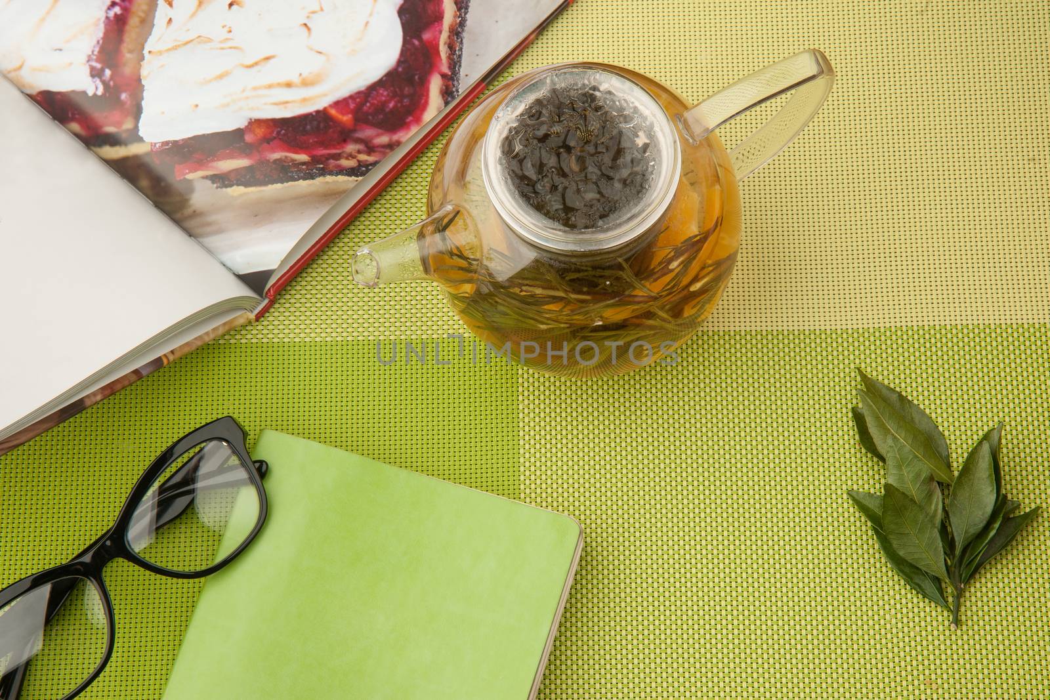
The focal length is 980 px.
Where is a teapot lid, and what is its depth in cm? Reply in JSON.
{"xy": [581, 159], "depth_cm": 32.1}
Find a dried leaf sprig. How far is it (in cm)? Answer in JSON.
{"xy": [932, 498], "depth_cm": 44.0}
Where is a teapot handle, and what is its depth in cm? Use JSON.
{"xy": [757, 92], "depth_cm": 34.3}
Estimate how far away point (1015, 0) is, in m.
0.479
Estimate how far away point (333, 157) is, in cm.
47.1
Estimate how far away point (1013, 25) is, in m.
0.479
